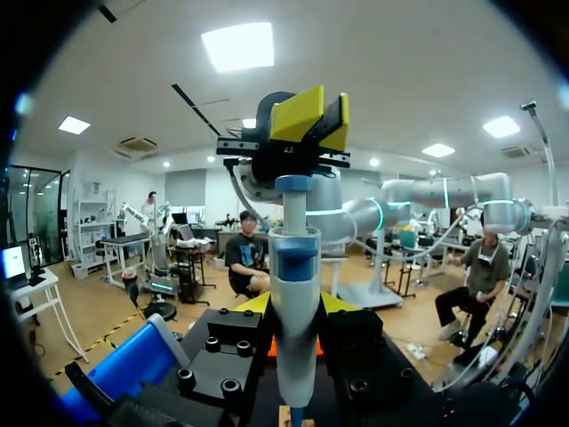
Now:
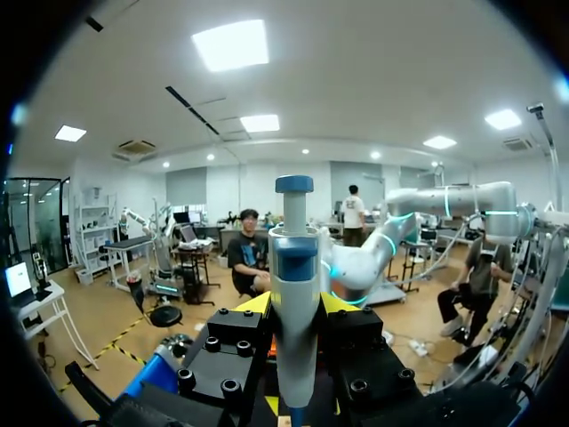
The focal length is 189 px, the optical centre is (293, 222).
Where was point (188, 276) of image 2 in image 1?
[183, 275]
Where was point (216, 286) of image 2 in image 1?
[212, 287]
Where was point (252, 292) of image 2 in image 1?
[249, 292]
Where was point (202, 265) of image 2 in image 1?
[198, 266]
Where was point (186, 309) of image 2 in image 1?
[180, 307]
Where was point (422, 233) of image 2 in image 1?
[420, 240]
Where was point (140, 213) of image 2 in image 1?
[139, 210]
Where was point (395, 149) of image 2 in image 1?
[394, 156]
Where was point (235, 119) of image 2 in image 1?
[237, 121]
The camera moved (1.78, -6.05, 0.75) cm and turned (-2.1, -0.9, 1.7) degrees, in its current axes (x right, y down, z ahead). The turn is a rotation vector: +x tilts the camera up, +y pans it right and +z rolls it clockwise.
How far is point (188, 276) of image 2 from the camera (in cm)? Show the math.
In image 1: (183, 275)
Lens distortion: too large to triangulate
Depth ~ 235.7 cm
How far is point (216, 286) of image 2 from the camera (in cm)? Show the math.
In image 1: (212, 287)
Lens distortion: too large to triangulate
Depth ~ 269.7 cm
